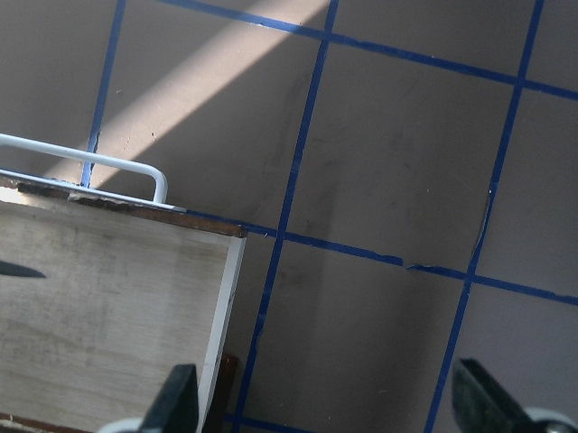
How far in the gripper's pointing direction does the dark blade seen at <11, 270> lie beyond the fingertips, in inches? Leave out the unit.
8.9
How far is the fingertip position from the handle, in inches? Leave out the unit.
14.6
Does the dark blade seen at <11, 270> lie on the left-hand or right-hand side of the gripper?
left
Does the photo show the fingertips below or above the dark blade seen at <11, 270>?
below
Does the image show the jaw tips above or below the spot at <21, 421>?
above
